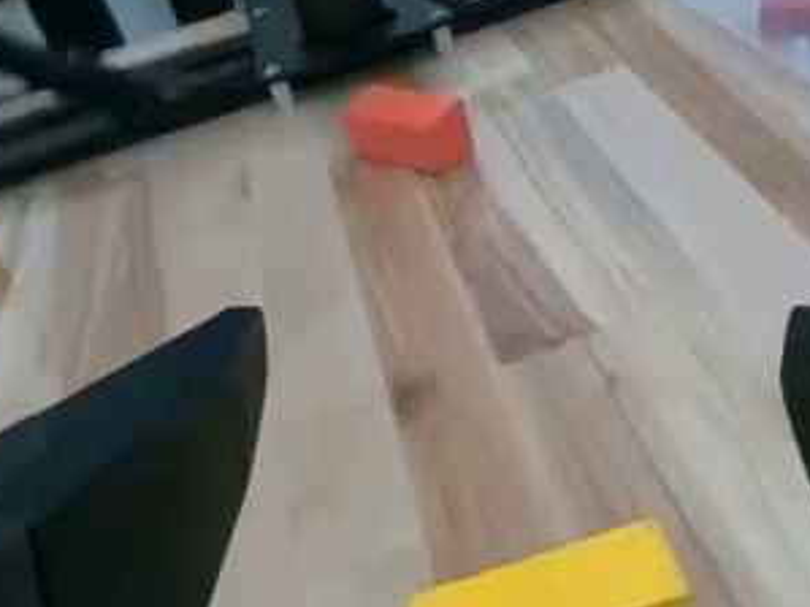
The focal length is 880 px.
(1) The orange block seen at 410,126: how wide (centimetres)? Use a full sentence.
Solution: Side to side, the width of the orange block seen at 410,126 is about 4.1 cm.
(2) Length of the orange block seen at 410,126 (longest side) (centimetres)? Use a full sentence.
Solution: Physically, the orange block seen at 410,126 is about 6.9 cm in length.
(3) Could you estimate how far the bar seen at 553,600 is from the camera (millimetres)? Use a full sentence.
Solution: The camera sees the bar seen at 553,600 at a depth of 237 mm.
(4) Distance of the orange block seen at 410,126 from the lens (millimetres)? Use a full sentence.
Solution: The orange block seen at 410,126 lies at roughly 439 mm from the camera.
